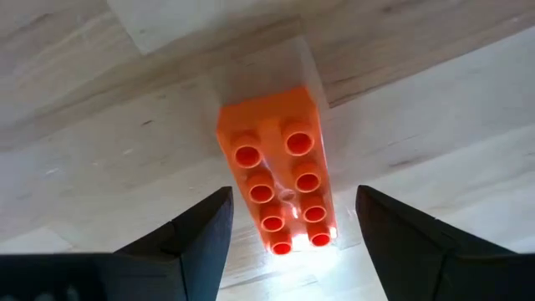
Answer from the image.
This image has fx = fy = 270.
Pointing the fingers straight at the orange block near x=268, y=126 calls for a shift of 12 millimeters to the left and 34 millimeters up.
